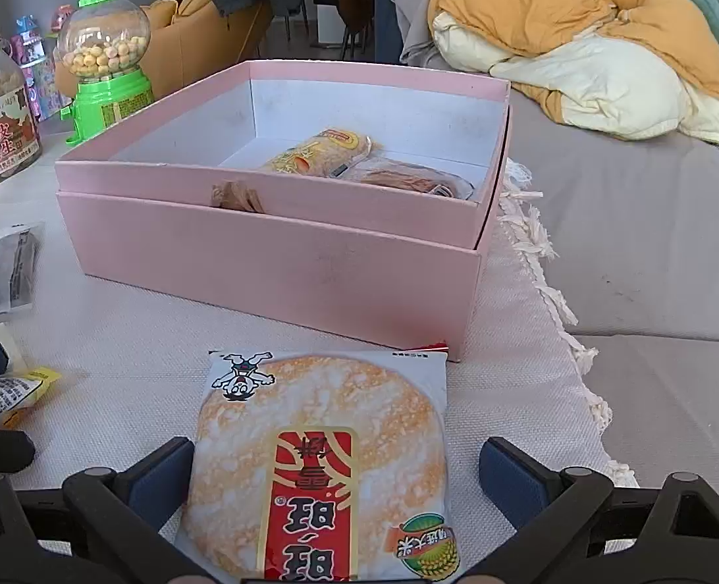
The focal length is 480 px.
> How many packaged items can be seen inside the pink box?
Two
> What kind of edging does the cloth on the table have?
White knotted tassels
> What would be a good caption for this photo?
A gripper reaches for a wrapped snack lying in front of an open pink box on a cloth-covered table.
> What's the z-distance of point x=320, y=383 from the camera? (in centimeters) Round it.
Somewhere near 14cm.
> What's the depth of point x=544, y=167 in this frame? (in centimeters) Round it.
The camera is 54cm from point x=544, y=167.
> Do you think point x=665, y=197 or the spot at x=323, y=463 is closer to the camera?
The spot at x=323, y=463, by the look of it.
